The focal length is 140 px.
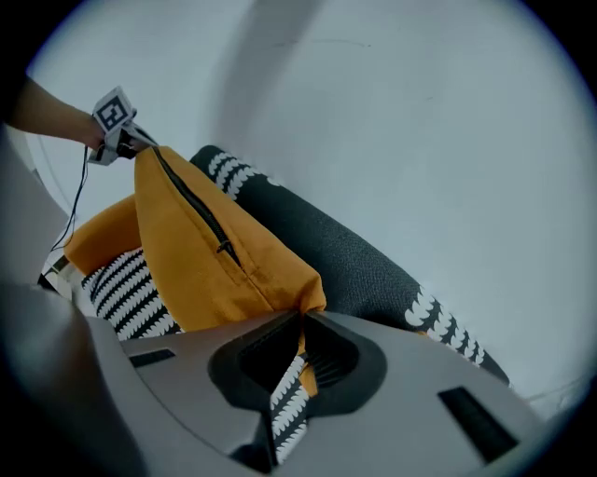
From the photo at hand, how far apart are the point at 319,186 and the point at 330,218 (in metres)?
0.061

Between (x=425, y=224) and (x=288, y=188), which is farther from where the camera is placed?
(x=288, y=188)

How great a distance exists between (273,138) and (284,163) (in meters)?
0.056

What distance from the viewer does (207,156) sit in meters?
0.357

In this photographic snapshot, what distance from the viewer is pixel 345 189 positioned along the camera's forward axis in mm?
219

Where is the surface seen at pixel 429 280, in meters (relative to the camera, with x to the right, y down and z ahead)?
(0.227, 0.072, 0.193)

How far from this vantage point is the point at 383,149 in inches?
6.05

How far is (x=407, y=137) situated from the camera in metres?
0.128

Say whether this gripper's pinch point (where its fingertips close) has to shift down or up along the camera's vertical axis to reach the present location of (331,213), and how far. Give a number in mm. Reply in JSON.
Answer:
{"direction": "up", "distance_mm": 102}

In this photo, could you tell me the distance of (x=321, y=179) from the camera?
0.768 feet

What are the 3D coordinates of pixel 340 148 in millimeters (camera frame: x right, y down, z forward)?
(60, -140, 187)

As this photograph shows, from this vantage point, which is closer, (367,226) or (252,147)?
(367,226)

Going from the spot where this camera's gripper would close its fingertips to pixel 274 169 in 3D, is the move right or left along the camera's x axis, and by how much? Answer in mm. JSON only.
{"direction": "left", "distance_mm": 51}

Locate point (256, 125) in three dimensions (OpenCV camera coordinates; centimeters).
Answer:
(-9.8, -24.9, 24.5)

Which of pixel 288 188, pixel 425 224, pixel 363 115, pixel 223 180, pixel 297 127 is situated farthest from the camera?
pixel 223 180

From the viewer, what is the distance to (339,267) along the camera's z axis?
23.8cm

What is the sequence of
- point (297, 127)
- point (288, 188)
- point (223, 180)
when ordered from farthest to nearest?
1. point (223, 180)
2. point (288, 188)
3. point (297, 127)

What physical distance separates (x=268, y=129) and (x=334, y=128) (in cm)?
14.3

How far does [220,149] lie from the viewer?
0.350 m

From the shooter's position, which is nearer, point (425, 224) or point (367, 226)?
point (425, 224)

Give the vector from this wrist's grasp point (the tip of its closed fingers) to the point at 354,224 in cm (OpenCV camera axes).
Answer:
(10.0, -8.1, 13.3)

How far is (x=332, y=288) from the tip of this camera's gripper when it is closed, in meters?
0.162

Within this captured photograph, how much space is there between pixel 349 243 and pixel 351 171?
0.380 feet

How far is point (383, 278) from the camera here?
0.207 meters

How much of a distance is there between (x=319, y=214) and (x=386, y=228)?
0.118m

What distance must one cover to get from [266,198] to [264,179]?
0.050m

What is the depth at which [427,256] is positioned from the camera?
0.182 meters
